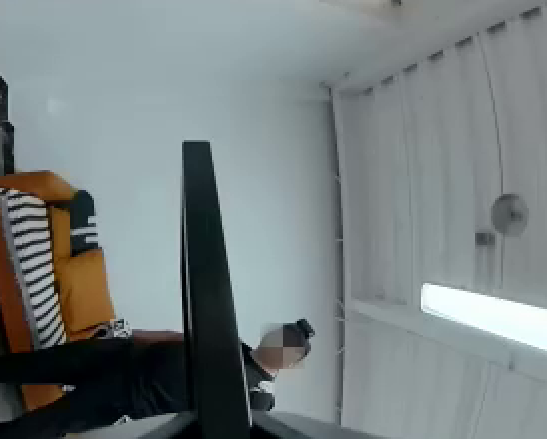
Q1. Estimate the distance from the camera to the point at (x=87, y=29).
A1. 1.34 meters

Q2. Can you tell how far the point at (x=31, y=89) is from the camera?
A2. 1.70 meters

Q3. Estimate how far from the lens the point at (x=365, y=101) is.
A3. 2.50 meters

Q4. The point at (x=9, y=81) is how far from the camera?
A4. 1.54 meters

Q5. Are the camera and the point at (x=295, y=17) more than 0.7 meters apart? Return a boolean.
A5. true

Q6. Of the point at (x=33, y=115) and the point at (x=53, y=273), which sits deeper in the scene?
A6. the point at (x=33, y=115)

